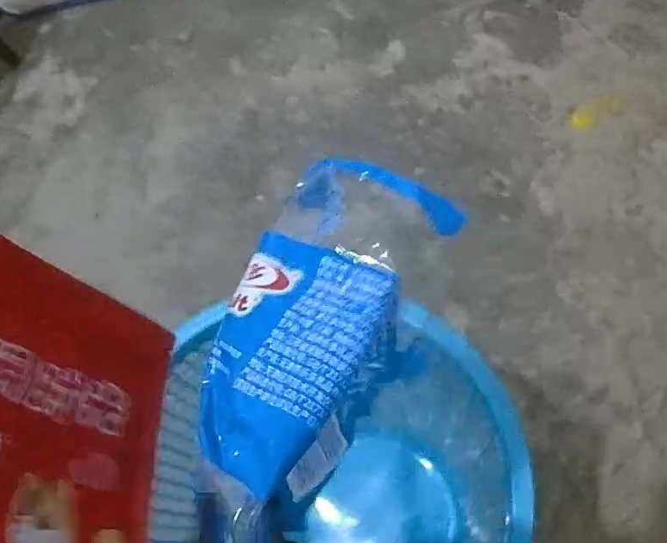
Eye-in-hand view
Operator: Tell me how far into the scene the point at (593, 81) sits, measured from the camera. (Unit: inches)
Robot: 23.5 in.
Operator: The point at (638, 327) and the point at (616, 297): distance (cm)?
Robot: Close to 3.6 cm.
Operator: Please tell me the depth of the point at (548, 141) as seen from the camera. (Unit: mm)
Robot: Looks like 572 mm.
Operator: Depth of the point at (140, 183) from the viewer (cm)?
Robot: Maybe 70.9 cm.
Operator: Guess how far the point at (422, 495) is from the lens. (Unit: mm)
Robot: 307 mm, roughly.
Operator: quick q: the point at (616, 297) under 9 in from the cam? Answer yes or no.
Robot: No.
